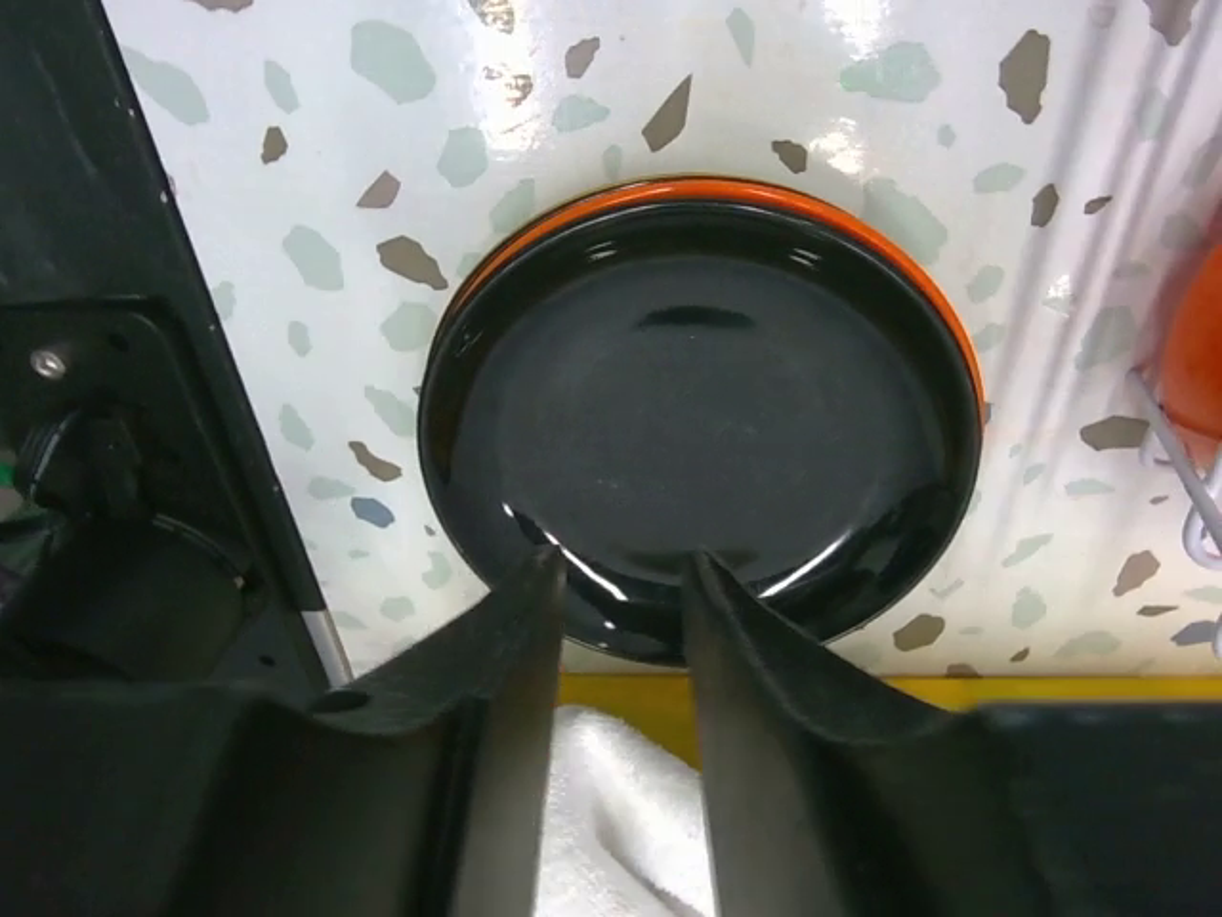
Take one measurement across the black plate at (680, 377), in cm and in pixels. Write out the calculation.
Real span ≈ 14.5 cm
Edges: (425, 473), (971, 381)
Apparent span = √((971 − 425)² + (473 − 381)²) = 554 px
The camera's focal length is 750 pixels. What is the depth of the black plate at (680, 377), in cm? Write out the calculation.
Distance = focal length × real span / apparent span = 750 × 14.5 / 554 = 19.6 cm
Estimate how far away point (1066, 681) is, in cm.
28.6
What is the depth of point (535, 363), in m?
0.195
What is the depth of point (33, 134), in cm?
19.0
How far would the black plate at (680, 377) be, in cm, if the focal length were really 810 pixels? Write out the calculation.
Distance = focal length × real span / apparent span = 810 × 14.5 / 554 = 21.2 cm
